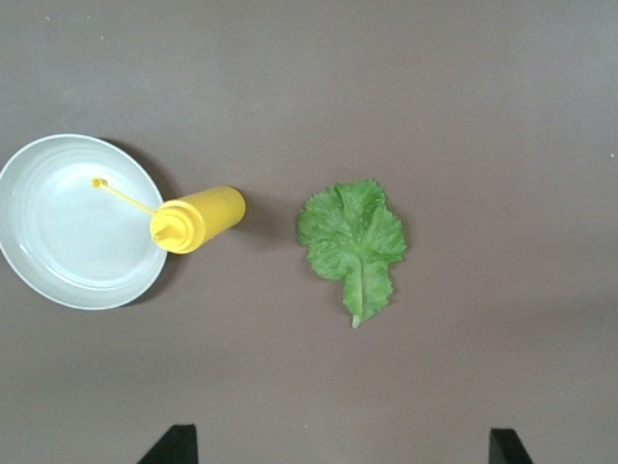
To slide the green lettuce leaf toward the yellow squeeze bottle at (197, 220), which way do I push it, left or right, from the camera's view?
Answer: left
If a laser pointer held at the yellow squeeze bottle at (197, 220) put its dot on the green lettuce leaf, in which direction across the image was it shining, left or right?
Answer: right
